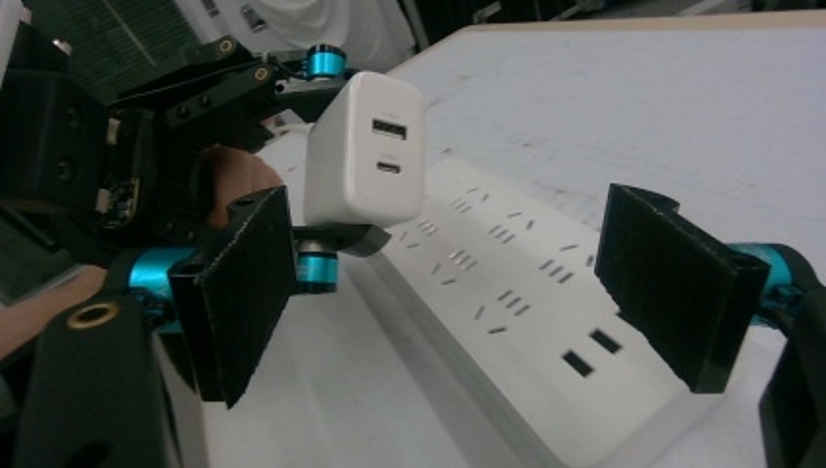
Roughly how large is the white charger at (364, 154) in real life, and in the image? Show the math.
Physical span ≈ 4.7 cm
Endpoints: (363, 222), (367, 72)
Span in the image = sqrt((367 - 363)^2 + (222 - 72)^2) = 150 px
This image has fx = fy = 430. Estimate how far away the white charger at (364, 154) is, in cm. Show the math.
Depth = focal length * physical span / span in the image = 430 * 4.7 / 150 = 13.5 cm
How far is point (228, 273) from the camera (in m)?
0.076
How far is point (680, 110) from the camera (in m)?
0.302
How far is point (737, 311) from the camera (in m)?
0.069
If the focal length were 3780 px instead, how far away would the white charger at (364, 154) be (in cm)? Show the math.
Depth = focal length * physical span / span in the image = 3780 * 4.7 / 150 = 118.4 cm
